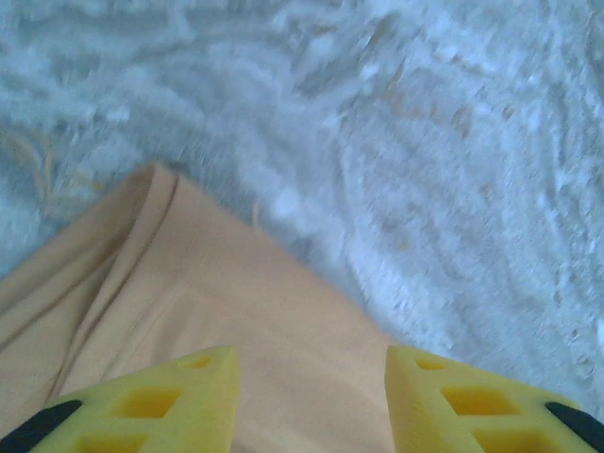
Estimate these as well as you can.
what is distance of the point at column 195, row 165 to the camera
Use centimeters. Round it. 15cm
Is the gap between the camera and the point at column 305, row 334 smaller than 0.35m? yep
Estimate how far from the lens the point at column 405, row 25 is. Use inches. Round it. 7in
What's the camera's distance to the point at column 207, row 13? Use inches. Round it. 6in
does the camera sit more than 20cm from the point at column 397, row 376 nope
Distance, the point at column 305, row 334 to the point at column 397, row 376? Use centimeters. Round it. 10cm
